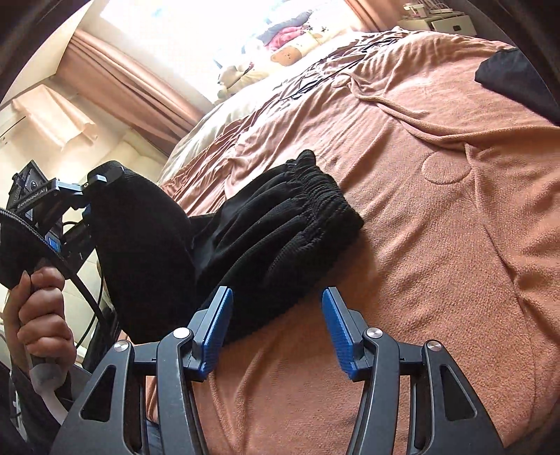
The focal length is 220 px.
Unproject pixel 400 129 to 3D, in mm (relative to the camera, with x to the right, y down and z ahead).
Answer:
(146, -130, 210)

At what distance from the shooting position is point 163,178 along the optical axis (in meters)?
1.17

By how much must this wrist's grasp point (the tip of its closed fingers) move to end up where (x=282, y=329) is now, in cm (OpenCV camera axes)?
(0.4, 3.9, 4.4)

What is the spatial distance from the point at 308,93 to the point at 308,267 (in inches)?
17.89

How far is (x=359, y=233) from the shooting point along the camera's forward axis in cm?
17.9

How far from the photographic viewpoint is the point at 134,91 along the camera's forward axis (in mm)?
1031

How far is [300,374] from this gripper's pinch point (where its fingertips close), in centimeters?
6.6

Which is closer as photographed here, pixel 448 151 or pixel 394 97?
pixel 448 151

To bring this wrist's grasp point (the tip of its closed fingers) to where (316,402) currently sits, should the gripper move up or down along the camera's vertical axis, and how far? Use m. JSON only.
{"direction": "down", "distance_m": 0.075}

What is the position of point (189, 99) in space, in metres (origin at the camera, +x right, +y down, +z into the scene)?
(-0.634, -1.003, 1.268)

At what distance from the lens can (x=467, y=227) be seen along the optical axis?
0.11 metres

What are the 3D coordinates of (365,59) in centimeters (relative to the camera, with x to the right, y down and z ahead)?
(20.8, -42.3, 36.0)

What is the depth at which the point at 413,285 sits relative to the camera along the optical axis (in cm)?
12.6

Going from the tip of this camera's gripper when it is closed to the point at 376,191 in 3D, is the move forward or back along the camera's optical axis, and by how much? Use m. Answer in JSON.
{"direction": "forward", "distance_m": 0.060}

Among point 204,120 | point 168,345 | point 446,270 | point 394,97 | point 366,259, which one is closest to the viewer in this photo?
point 168,345

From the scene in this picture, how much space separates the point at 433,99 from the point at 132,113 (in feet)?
5.76

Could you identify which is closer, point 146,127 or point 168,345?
point 168,345

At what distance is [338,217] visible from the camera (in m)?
0.16

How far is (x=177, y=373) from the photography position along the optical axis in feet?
0.18

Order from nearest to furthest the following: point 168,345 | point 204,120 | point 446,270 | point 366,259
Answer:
1. point 168,345
2. point 446,270
3. point 366,259
4. point 204,120

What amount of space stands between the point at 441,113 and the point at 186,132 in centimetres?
156.5

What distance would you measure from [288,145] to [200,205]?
1.109 ft

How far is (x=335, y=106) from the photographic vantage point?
358mm

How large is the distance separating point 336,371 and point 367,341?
0.07 metres

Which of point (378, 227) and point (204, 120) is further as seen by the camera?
point (204, 120)

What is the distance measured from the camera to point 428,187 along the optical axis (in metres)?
0.15

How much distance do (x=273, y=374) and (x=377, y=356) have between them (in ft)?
0.39
